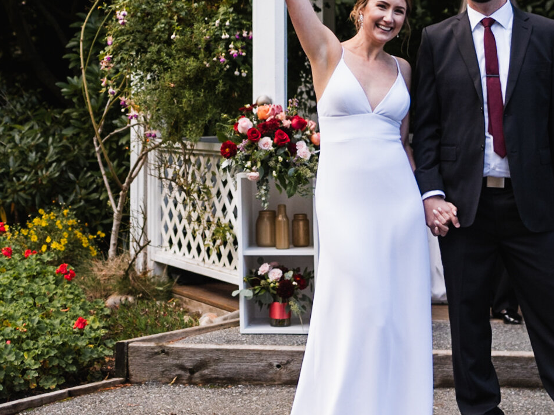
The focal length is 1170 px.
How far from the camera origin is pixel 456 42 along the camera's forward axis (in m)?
4.82

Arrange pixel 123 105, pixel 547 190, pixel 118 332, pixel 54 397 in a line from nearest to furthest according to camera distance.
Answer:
1. pixel 547 190
2. pixel 54 397
3. pixel 118 332
4. pixel 123 105

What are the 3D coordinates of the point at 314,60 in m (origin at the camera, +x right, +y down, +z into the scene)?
(0.16, -0.62, 4.90)

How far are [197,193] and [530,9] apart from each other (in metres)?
4.55

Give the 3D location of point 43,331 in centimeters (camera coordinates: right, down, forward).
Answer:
(-122, 65, 610)

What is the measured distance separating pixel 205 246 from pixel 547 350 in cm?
345

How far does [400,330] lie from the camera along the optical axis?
4.82 m

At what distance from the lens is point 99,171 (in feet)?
32.3

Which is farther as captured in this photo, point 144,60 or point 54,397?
point 144,60

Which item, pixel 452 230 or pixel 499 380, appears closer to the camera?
pixel 452 230

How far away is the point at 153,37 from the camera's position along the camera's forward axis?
785 cm

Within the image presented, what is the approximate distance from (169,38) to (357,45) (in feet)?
10.3

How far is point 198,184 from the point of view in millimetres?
7866

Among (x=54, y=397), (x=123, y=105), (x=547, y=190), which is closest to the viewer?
(x=547, y=190)

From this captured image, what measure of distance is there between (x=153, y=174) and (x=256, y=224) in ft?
5.36

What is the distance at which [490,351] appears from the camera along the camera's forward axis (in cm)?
510

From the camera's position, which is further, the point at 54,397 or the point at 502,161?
the point at 54,397

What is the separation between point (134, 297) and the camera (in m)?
8.13

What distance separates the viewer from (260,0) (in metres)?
7.00

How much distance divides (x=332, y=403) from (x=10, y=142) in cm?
563

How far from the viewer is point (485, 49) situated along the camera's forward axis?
480cm

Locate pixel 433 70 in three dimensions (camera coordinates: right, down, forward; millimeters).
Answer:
(645, -571, 4907)

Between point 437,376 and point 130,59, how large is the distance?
3.05 meters
